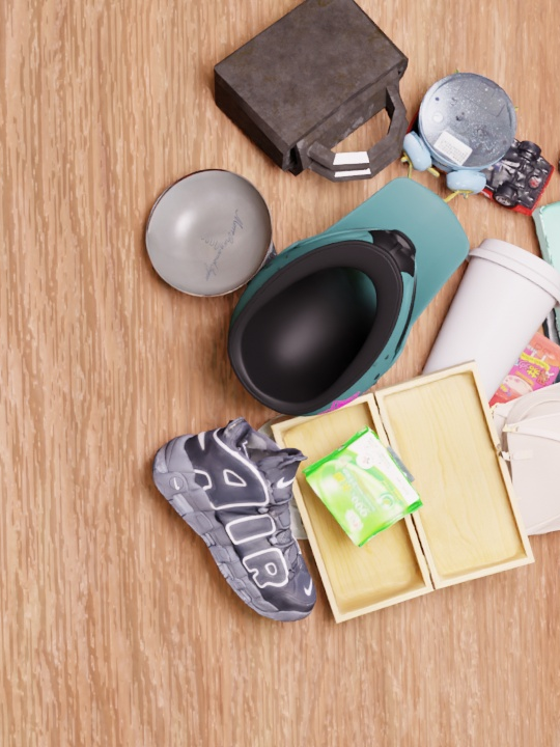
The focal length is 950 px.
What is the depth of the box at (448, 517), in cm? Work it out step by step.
Edges: (304, 530), (507, 466)
True size parallel to the image plane ≈ 24.8 cm
Size in the image = √((507 − 304)² + (530 − 466)²) = 213 px
Depth = focal length × true size / size in the image = 950 × 24.8 / 213 = 110.6 cm
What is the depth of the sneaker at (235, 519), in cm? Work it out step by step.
Edges: (174, 437), (307, 615)
True size parallel to the image plane ≈ 24.7 cm
Size in the image = √((307 − 174)² + (615 − 437)²) = 222 px
Depth = focal length × true size / size in the image = 950 × 24.7 / 222 = 105.7 cm
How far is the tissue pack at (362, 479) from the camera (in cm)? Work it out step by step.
Edges: (338, 447), (393, 525)
True size parallel to the image plane ≈ 10.7 cm
Size in the image = √((393 − 338)² + (525 − 447)²) = 95 px
Depth = focal length × true size / size in the image = 950 × 10.7 / 95 = 107.0 cm
